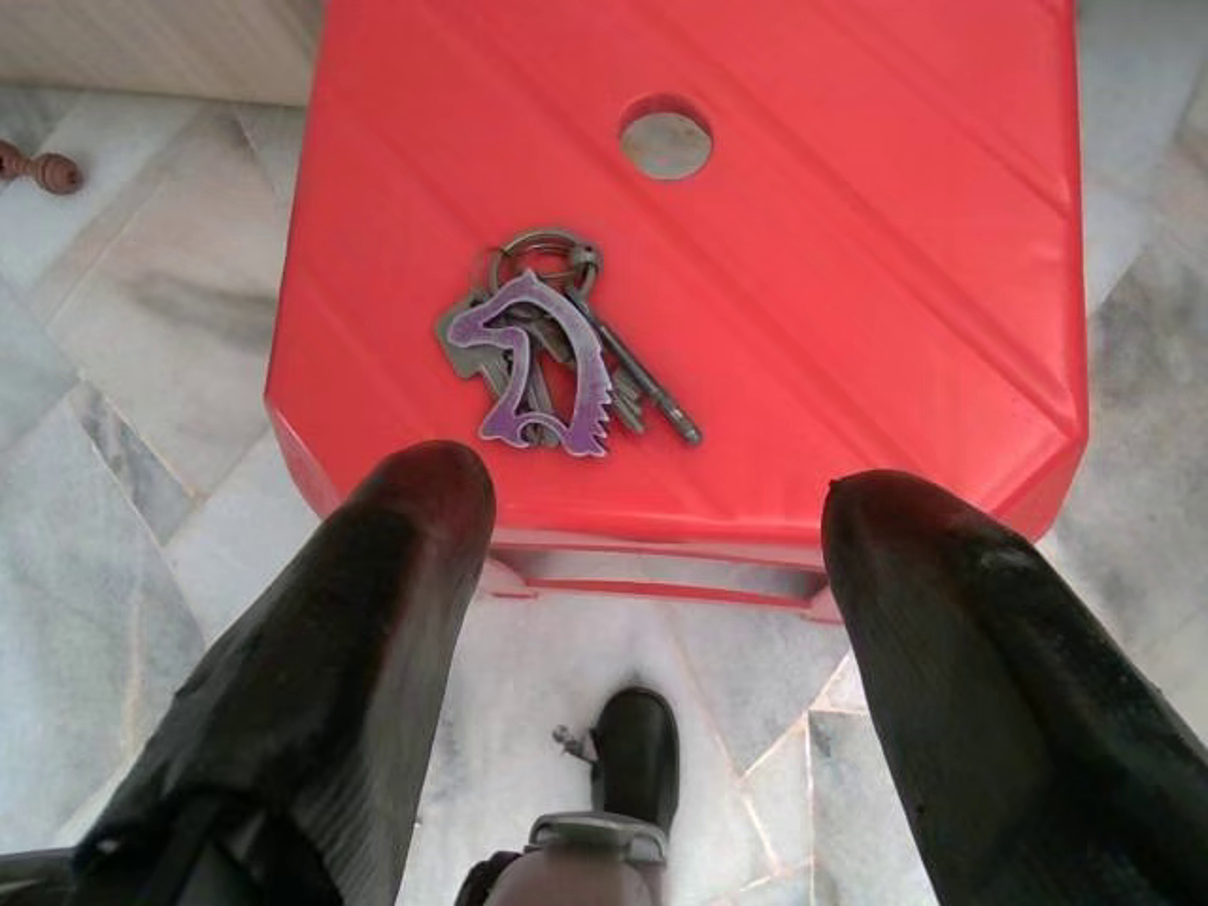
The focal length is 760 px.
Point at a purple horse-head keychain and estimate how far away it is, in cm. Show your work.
Location: (504, 423)
Opposite edges: (505, 285), (557, 437)
Apparent span = √((557 - 505)² + (437 - 285)²) = 161 px
Physical span ≈ 5.0 cm
Distance from the camera = focal length · physical span / apparent span = 760 · 5.0 / 161 = 23.6 cm
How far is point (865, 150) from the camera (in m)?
0.239
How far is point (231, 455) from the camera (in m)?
0.727
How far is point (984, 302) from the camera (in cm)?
22.7
